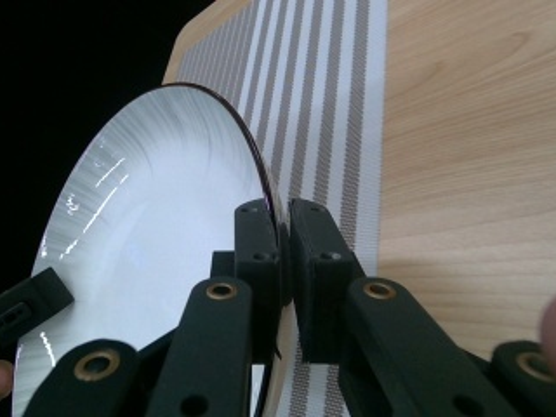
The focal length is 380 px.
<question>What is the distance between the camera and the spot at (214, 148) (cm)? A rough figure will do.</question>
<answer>That's 16 centimetres.</answer>
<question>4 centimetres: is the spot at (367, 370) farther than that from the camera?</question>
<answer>Yes</answer>
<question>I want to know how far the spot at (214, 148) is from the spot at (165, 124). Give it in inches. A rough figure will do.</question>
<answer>About 1 inch.</answer>
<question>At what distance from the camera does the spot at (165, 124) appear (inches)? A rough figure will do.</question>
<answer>Looks like 7 inches.</answer>
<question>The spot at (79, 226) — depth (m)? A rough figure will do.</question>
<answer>Depth: 0.20 metres.</answer>
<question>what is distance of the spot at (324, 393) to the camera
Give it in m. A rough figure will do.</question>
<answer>I'd say 0.20 metres.</answer>
